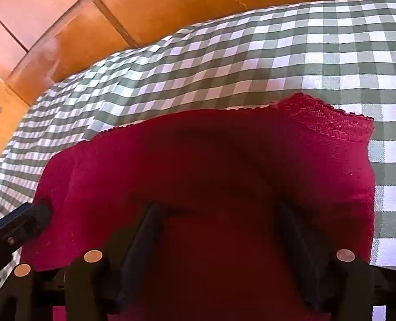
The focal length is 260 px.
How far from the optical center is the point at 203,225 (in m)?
0.113

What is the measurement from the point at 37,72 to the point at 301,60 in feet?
2.418

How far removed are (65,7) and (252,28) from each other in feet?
1.284

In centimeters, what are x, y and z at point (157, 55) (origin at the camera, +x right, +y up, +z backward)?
(-5.8, 14.4, -33.1)

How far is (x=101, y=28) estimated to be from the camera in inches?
16.99

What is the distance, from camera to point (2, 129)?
5.460 ft

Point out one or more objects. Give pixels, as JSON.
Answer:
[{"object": "lace hem", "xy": [332, 121]}]

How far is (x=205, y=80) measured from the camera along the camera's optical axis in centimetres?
24.8

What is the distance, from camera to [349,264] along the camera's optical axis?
66mm

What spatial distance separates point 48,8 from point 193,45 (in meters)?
0.373

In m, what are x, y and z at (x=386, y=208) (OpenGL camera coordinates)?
(0.097, -0.027, -0.106)

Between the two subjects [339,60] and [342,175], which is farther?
[339,60]

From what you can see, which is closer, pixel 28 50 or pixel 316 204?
pixel 316 204

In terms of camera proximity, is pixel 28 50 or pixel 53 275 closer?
pixel 53 275

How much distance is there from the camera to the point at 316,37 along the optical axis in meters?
0.195

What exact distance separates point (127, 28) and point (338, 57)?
1.267 feet

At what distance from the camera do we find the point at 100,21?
416 mm

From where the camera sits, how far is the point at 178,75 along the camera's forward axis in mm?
279
